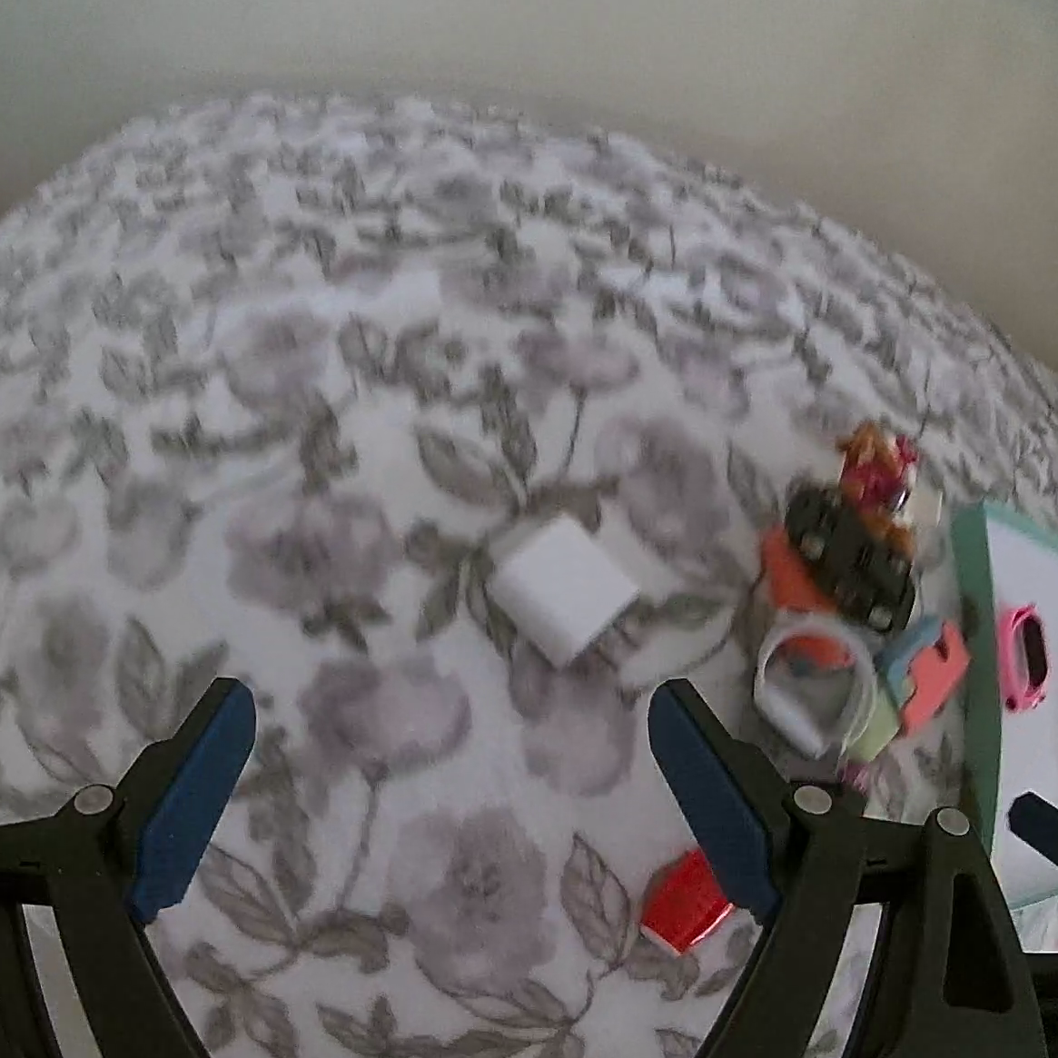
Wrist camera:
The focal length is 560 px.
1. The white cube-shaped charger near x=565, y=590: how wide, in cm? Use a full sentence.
Edge to edge, the white cube-shaped charger near x=565, y=590 spans 4.4 cm.
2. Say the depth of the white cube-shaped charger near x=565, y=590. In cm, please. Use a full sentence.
The white cube-shaped charger near x=565, y=590 lies at roughly 19.8 cm from the camera.
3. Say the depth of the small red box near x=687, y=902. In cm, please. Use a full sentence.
In this image, the depth of the small red box near x=687, y=902 is roughly 15.4 cm.
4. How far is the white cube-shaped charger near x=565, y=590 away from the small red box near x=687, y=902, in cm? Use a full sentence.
The distance separating the white cube-shaped charger near x=565, y=590 and the small red box near x=687, y=902 is roughly 12.7 cm.
